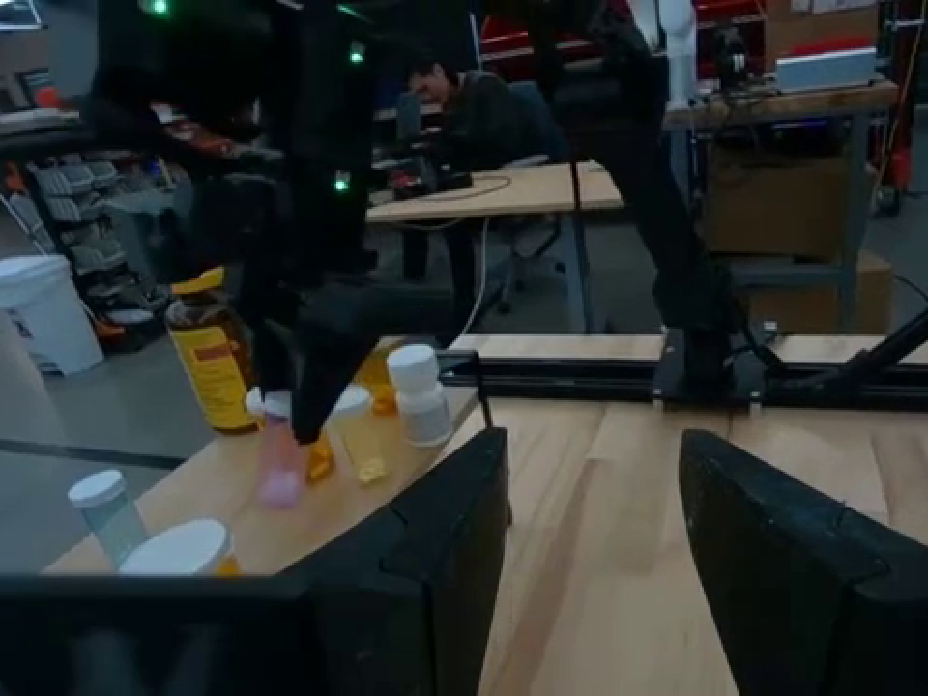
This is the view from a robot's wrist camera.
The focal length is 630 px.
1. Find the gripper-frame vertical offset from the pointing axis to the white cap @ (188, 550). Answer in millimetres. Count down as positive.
123
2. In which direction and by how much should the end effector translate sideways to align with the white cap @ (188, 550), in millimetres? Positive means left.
172
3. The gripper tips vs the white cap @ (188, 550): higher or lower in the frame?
higher
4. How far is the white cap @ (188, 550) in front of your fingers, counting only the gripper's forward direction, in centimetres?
13.6
